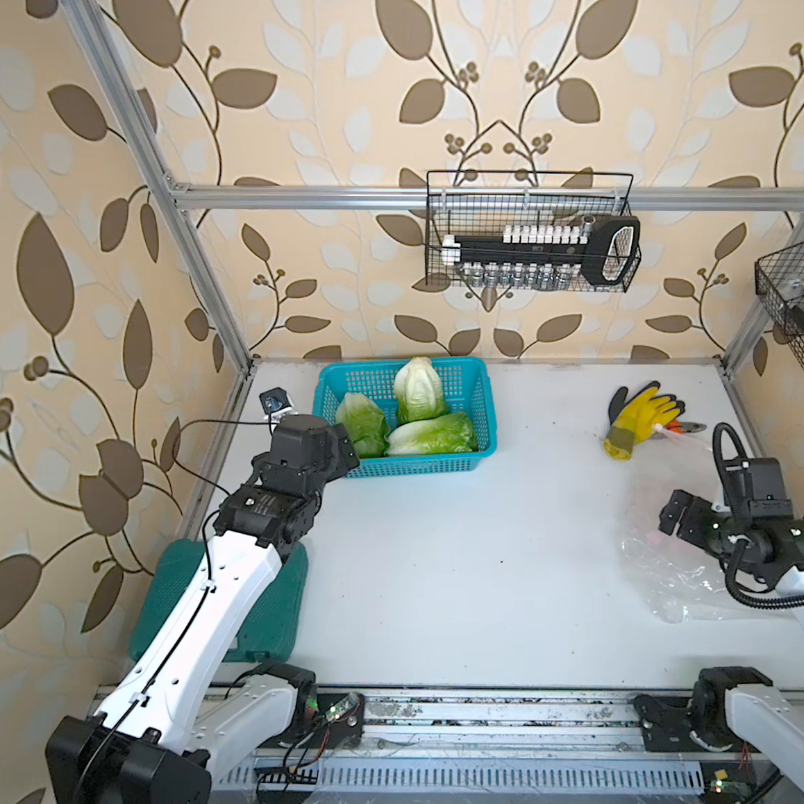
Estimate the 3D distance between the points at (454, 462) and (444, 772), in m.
0.485
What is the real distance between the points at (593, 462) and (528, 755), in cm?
54.1
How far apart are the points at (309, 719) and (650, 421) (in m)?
0.824
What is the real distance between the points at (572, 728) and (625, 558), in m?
0.279
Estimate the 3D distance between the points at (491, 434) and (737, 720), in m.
0.556
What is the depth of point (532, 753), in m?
0.728
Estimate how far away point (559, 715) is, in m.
0.761
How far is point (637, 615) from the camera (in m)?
0.842
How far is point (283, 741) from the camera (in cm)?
68.3
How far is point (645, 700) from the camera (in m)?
0.762
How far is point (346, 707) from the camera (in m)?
0.756
